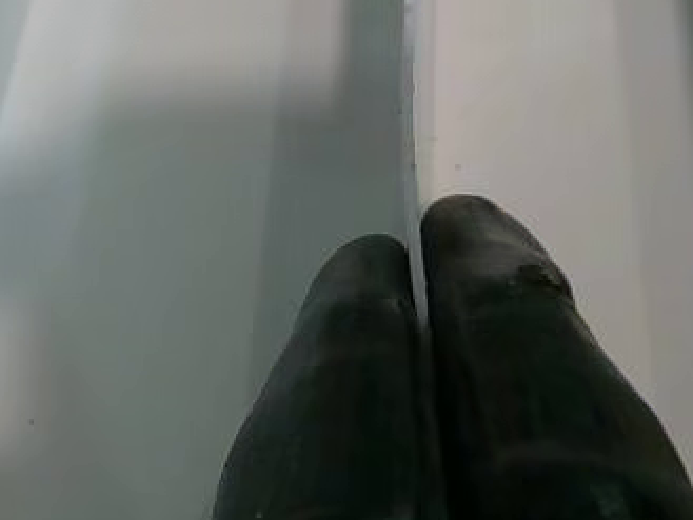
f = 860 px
20 cm: is pixel [359, 24] farther than that from the camera?
=> no
From where the camera stands, is pixel [498, 350] or pixel [679, 192] closer?
=> pixel [498, 350]
is pixel [226, 481] behind pixel [1, 398] depth-wise
=> no
In this picture, how far from the camera is pixel [85, 196] in cm? Just the number.
=> 14.8
